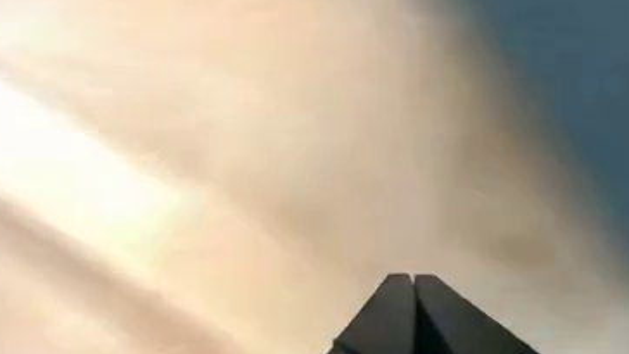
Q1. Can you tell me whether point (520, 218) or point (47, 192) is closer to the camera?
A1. point (520, 218)

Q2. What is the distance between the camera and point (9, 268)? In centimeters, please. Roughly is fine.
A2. 21 cm

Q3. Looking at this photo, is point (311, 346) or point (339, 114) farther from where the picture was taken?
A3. point (311, 346)

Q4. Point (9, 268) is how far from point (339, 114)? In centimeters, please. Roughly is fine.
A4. 15 cm

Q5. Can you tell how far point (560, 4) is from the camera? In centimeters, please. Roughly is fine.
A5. 9 cm

